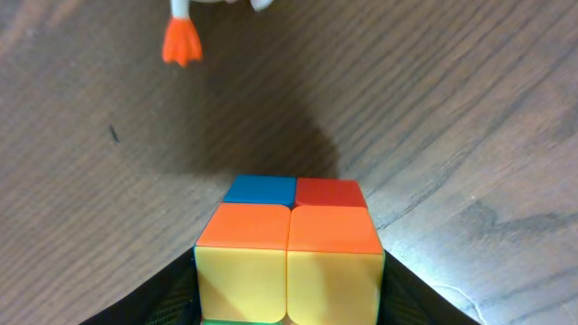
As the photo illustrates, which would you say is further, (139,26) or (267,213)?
(139,26)

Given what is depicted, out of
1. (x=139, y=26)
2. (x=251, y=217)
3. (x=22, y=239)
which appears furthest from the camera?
(x=22, y=239)

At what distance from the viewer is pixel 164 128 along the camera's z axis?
5.41 inches

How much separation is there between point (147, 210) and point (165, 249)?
0.070ft

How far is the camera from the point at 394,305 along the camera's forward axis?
0.074 metres

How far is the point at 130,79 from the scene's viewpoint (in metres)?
0.134

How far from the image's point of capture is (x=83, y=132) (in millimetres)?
140

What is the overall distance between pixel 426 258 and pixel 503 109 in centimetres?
7.5

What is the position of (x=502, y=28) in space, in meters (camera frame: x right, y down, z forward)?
(0.089, -0.056, 0.124)

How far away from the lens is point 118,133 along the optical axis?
139 mm

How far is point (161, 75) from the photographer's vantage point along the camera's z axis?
0.133m

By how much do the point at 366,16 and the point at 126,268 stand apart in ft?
0.540

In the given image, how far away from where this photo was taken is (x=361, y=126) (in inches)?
5.24

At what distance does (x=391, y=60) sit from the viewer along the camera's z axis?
12.8 cm

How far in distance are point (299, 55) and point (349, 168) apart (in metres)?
0.054

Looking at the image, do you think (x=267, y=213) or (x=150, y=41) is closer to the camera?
(x=267, y=213)

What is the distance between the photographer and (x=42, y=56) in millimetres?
135

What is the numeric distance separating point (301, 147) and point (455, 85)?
7.1 cm

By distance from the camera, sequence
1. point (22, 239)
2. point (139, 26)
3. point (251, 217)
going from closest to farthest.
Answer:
point (251, 217)
point (139, 26)
point (22, 239)

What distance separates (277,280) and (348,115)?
80mm

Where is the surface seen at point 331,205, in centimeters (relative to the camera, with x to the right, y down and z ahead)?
(1.4, 1.4, 10.0)

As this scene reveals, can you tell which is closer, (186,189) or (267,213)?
(267,213)

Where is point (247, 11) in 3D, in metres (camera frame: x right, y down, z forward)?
(-0.018, -0.065, 0.127)
